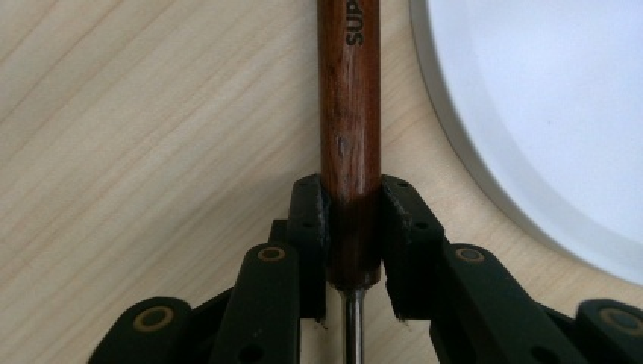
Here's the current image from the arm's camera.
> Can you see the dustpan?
no
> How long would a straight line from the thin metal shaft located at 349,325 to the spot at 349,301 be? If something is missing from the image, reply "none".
0.7 centimeters
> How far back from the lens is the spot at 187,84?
The depth is 10.5 centimeters.
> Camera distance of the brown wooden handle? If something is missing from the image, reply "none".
The depth is 8.2 centimeters.
